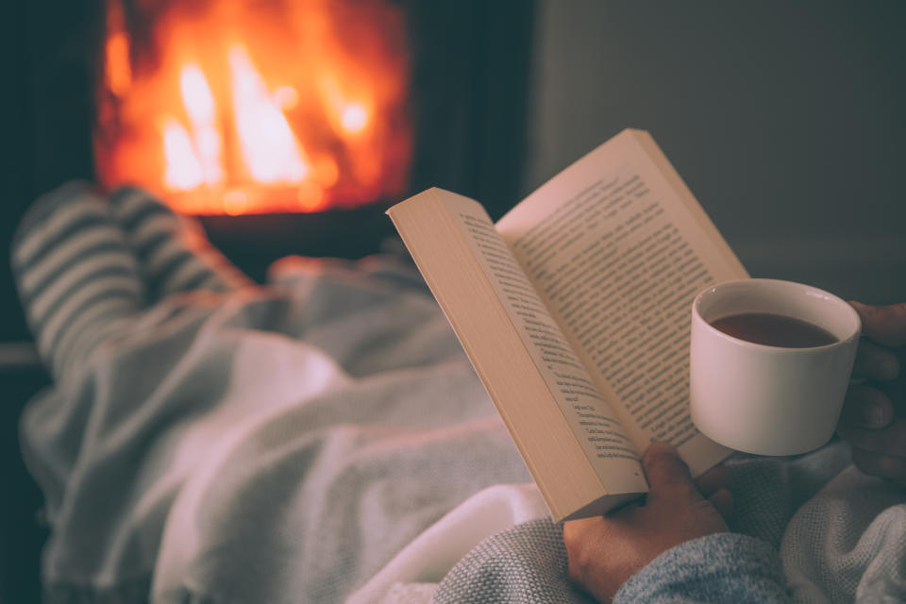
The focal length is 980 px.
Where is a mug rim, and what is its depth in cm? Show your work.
Position in the image: (788, 285)
Edge pixels: (692, 304), (860, 325)
Size in pixels = √((860 − 692)² + (325 − 304)²) = 169 px
True size ≈ 8.4 cm
Distance from the camera = focal length × true size / size in pixels = 980 × 8.4 / 169 = 48.7 cm
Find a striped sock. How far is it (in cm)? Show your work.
Position in the image: (73, 276)
Edge pixels: (69, 183), (76, 366)
Size in pixels = √((76 − 69)² + (366 − 183)²) = 183 px
True size ≈ 21.2 cm
Distance from the camera = focal length × true size / size in pixels = 980 × 21.2 / 183 = 113.5 cm
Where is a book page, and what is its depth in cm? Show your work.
Position in the image: (625, 280)
Edge pixels: (591, 153), (696, 473)
Size in pixels = √((696 − 591)² + (473 − 153)²) = 337 px
True size ≈ 18.9 cm
Distance from the camera = focal length × true size / size in pixels = 980 × 18.9 / 337 = 55.0 cm
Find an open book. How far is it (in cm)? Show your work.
Position in the image: (580, 313)
Edge pixels: (552, 180), (620, 503)
Size in pixels = √((620 − 552)² + (503 − 180)²) = 330 px
True size ≈ 18.0 cm
Distance from the camera = focal length × true size / size in pixels = 980 × 18.0 / 330 = 53.5 cm
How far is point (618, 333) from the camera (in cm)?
54.1
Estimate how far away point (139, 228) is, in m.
1.249
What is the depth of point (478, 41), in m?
1.416
